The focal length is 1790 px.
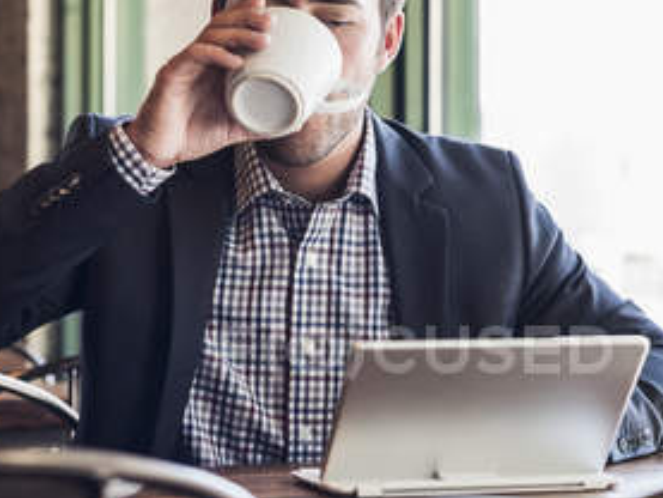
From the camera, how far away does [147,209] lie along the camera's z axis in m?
2.24

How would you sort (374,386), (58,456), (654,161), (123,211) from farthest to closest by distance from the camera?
1. (654,161)
2. (123,211)
3. (374,386)
4. (58,456)

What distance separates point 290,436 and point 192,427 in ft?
0.39

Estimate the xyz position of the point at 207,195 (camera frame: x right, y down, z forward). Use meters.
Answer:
(-0.16, -0.07, 2.25)

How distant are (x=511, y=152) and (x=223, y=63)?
0.62 meters

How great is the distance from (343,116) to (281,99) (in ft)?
0.98

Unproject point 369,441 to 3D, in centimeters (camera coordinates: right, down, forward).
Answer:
(4, 18, 171)

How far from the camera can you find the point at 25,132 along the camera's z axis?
18.7 ft

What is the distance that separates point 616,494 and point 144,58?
3821 millimetres

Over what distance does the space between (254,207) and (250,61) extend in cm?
38

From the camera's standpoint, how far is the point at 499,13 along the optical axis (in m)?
3.63

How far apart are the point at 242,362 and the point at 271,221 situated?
188 mm

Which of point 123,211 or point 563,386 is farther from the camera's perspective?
point 123,211

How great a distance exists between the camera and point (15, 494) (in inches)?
47.5

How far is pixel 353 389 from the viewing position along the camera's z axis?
164cm

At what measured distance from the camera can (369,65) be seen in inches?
87.7

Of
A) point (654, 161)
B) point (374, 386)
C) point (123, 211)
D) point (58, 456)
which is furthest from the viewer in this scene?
point (654, 161)

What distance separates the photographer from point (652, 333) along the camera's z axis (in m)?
2.23

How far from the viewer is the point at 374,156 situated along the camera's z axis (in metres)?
2.35

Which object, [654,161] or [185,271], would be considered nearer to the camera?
[185,271]

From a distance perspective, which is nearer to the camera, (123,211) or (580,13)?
(123,211)

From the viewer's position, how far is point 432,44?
147 inches

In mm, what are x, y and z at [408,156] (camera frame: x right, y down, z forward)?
(102, -123, 2379)
